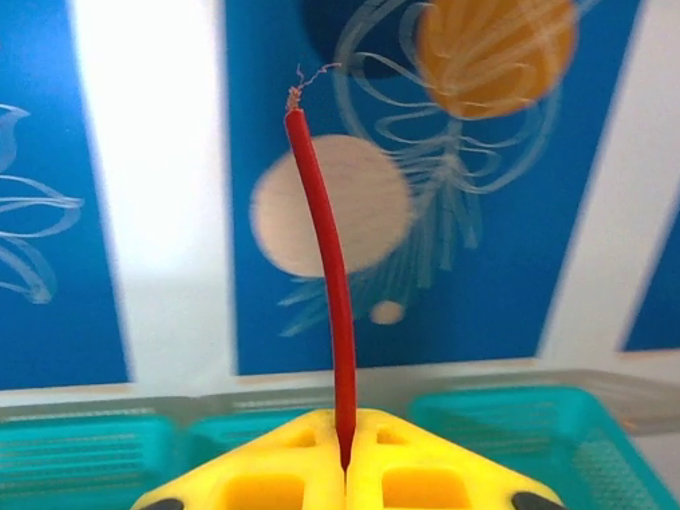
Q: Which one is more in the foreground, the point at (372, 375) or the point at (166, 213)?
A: point at (166, 213)
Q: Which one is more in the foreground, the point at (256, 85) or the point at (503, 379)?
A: point at (256, 85)
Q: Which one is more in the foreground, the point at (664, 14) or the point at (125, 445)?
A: point at (664, 14)
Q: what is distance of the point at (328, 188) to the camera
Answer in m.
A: 0.561
